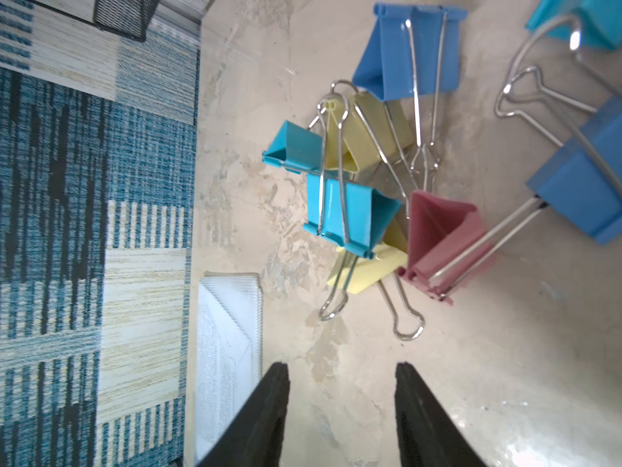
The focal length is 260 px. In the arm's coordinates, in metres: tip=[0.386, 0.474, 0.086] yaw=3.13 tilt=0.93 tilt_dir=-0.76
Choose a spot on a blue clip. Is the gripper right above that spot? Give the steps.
Blue clip: pixel (383, 75)
Going straight down, the gripper lands at: (430, 341)
Error right in the picture ≈ 0.009 m (measured parallel to the ground, though from here the point appears left of the landing spot)
Error up in the picture ≈ 0.113 m
Picture right, in the arm's axes = (cos(yaw), sin(yaw)) = (cos(3.13), sin(3.13)) = (-1.000, 0.012)
Picture up, in the arm's axes = (-sin(yaw), cos(yaw)) = (-0.012, -1.000)
Move = error right · picture right + error up · picture up = 0.009 · (-1.000, 0.012) + 0.113 · (-0.012, -1.000) = (-0.010, -0.113) m
Goal = tip + move = (0.386, 0.474) + (-0.010, -0.113) = (0.376, 0.361) m
Distance to move = √((-0.010)² + (-0.113)²) = 0.113 m
Lined up (within 0.02 m)? 0.113 ≥ 0.02, so no
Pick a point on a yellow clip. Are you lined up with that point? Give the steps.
Yellow clip: pixel (359, 150)
Going straight down, the gripper lands at: (430, 341)
Error right in the picture ≈ -0.011 m
Error up in the picture ≈ 0.091 m
Picture right, in the arm's axes = (cos(yaw), sin(yaw)) = (cos(3.13), sin(3.13)) = (-1.000, 0.012)
Picture up, in the arm's axes = (-sin(yaw), cos(yaw)) = (-0.012, -1.000)
Move = error right · picture right + error up · picture up = -0.011 · (-1.000, 0.012) + 0.091 · (-0.012, -1.000) = (0.010, -0.091) m
Goal = tip + move = (0.386, 0.474) + (0.010, -0.091) = (0.396, 0.383) m
Distance to move = √(0.010² + (-0.091)²) = 0.092 m
Lined up (within 0.02 m)? 0.092 ≥ 0.02, so no
